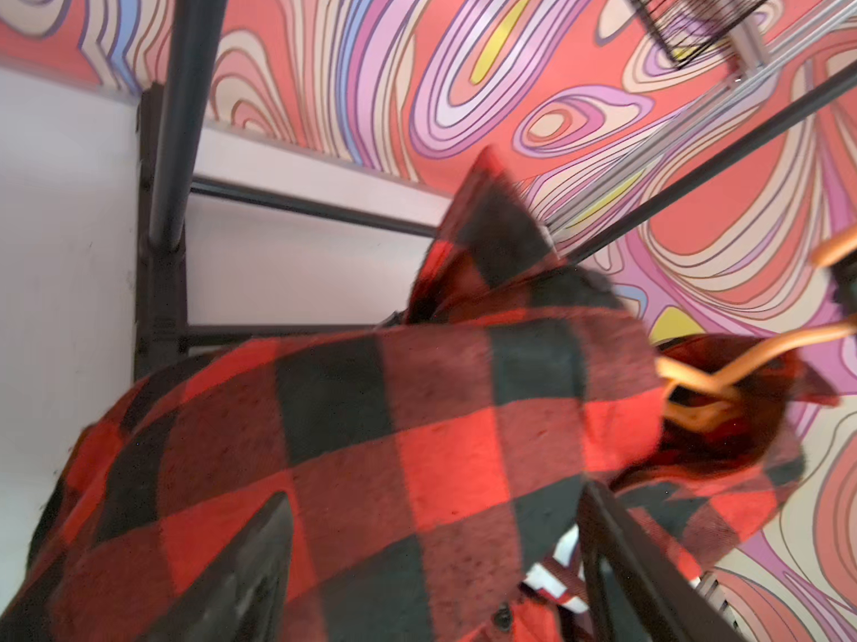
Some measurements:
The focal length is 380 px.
<question>Quick sanity check: is the rack near (173, 104) closer than 0.1 m to the end effector tips?
Options: Yes | No</question>
<answer>No</answer>
